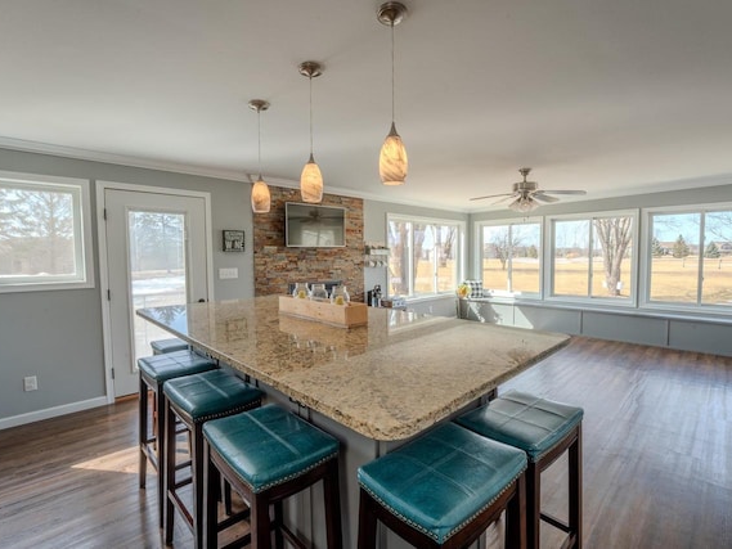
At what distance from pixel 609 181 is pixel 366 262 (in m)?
3.62

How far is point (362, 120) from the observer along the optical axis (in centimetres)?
266

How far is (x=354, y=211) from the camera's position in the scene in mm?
5511

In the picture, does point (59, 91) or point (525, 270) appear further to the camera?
point (525, 270)

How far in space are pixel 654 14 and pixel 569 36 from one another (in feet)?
1.01

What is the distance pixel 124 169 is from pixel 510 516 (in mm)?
4059

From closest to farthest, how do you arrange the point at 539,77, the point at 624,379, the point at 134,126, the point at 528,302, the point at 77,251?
the point at 539,77 < the point at 134,126 < the point at 77,251 < the point at 624,379 < the point at 528,302

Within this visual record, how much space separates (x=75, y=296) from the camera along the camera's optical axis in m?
3.34

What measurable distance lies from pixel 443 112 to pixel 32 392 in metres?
4.06

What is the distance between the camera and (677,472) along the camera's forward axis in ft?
7.67

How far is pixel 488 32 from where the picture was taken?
1.61 m

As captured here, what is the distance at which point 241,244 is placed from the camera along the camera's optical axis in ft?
14.0

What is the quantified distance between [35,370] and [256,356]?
303cm

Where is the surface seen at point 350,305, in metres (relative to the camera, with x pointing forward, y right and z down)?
(2.01, -0.08, 0.17)

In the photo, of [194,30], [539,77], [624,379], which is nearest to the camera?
[194,30]

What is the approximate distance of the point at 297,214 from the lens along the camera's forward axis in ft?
15.4

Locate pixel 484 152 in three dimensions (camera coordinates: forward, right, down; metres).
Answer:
(3.51, 1.15, -1.18)

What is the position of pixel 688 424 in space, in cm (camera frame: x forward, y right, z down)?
(296, 267, 124)

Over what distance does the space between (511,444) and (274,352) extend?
3.14 ft

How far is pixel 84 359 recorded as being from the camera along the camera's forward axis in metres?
3.40

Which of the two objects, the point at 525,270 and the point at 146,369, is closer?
the point at 146,369

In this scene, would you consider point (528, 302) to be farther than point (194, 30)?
Yes

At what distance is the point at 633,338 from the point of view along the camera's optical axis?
5.61 m
